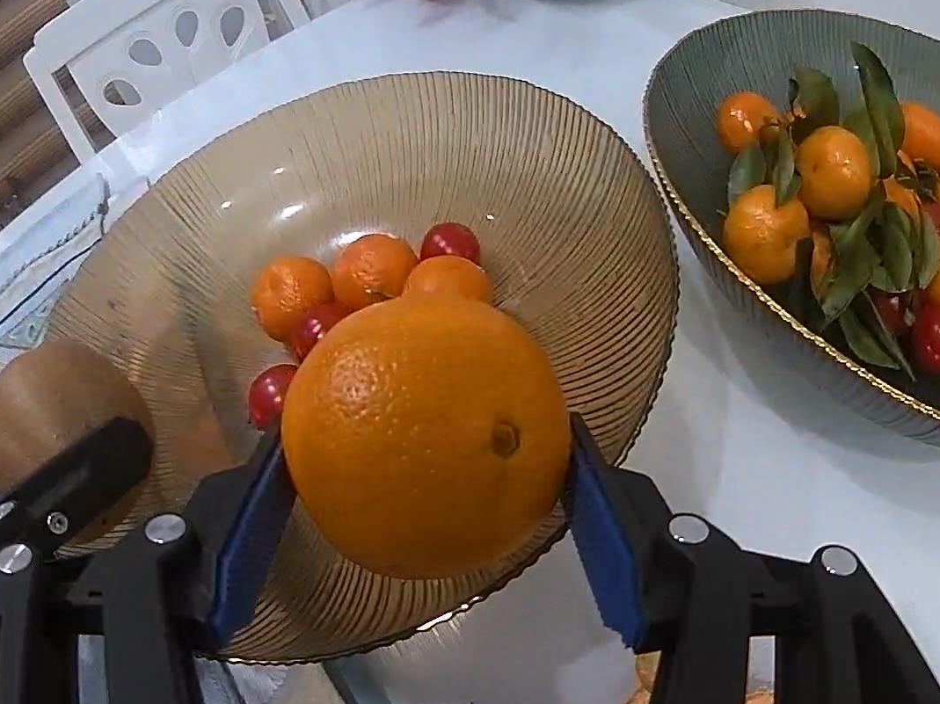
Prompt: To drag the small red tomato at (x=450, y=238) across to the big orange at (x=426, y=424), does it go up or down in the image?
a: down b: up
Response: a: down

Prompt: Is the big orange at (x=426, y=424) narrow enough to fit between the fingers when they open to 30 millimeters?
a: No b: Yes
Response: a: No

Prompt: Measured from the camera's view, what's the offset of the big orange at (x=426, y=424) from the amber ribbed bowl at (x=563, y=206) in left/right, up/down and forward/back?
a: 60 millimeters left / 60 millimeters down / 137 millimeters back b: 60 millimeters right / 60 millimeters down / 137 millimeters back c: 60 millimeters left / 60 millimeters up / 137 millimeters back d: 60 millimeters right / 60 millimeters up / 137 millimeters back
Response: a: 60 millimeters left / 60 millimeters down / 137 millimeters back

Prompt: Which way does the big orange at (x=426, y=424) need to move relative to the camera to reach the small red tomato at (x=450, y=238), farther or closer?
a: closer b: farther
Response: b: farther

